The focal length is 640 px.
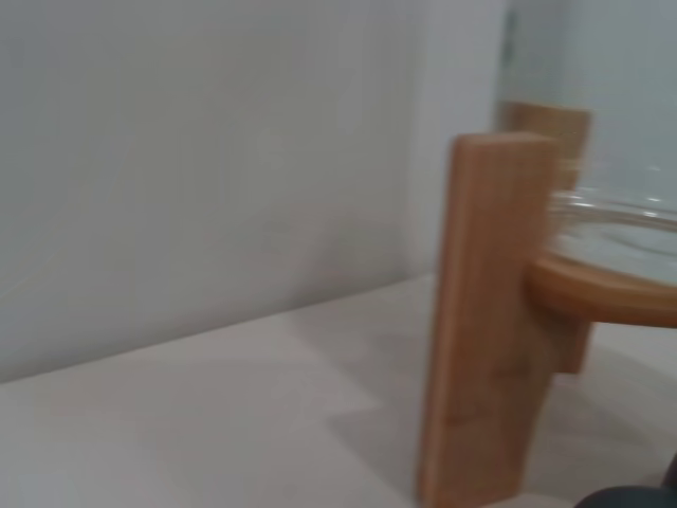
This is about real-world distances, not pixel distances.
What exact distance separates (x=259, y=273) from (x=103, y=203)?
0.108m

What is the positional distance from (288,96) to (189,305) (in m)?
0.132

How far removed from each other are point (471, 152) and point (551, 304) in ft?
0.191

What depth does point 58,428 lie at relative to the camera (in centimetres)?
28.1

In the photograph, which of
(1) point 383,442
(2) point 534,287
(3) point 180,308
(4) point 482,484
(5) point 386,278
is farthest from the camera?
(5) point 386,278

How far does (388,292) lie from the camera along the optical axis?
44.5 centimetres

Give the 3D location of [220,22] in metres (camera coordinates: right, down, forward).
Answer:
(-0.056, -0.118, 0.326)

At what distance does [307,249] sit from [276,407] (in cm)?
13.2

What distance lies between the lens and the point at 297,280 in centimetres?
41.7

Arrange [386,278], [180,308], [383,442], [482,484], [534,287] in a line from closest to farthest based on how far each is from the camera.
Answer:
[534,287] < [482,484] < [383,442] < [180,308] < [386,278]

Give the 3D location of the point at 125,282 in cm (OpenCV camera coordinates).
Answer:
(-10.9, 1.3, 34.2)

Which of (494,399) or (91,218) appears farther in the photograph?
(91,218)

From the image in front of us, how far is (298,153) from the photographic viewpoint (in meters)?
0.384

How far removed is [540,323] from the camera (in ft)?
0.747

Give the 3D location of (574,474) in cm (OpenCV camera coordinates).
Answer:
(10.4, 9.3, 27.8)

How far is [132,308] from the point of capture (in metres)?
0.350

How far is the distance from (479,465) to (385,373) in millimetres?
106

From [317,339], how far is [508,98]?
0.185m

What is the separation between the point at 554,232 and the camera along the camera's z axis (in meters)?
0.238

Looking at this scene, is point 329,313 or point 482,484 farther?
point 329,313

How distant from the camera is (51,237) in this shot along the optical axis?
0.310m

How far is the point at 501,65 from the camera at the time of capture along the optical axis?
24.6 centimetres

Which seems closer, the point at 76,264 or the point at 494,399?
the point at 494,399
